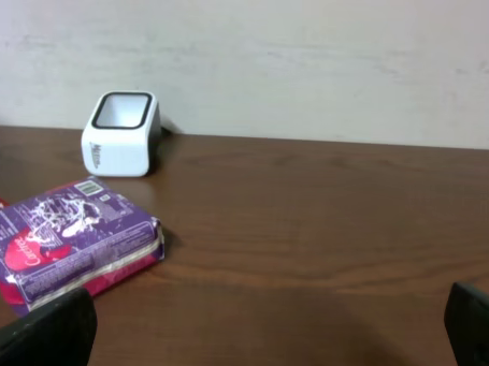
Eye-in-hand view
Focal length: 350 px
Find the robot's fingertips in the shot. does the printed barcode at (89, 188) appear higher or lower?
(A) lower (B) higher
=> B
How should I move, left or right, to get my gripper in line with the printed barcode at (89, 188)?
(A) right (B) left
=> B
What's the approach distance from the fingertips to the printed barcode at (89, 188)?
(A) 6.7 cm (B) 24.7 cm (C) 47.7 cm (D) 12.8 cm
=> B
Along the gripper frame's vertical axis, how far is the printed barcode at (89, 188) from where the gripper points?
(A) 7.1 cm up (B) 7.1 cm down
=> B
